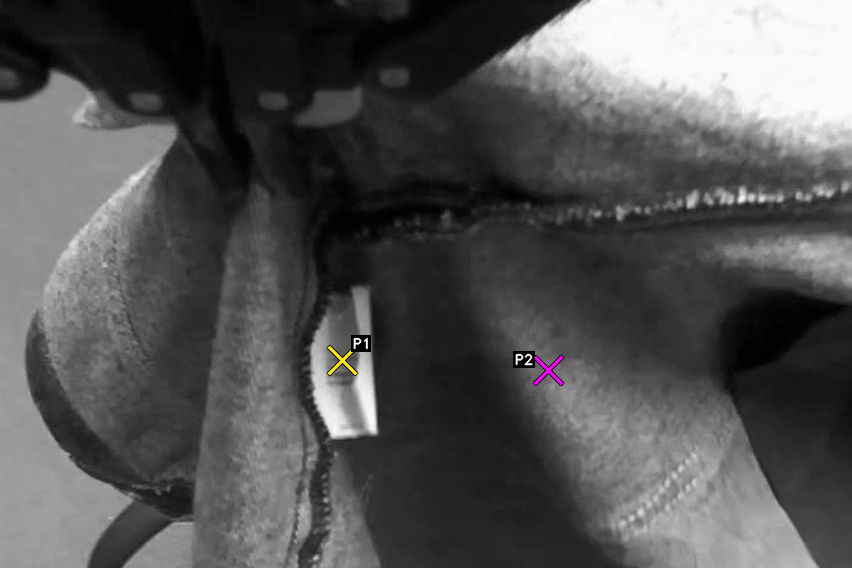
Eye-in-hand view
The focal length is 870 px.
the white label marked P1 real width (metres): 0.013
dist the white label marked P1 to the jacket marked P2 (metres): 0.043
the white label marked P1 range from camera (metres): 0.173
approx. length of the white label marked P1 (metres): 0.029
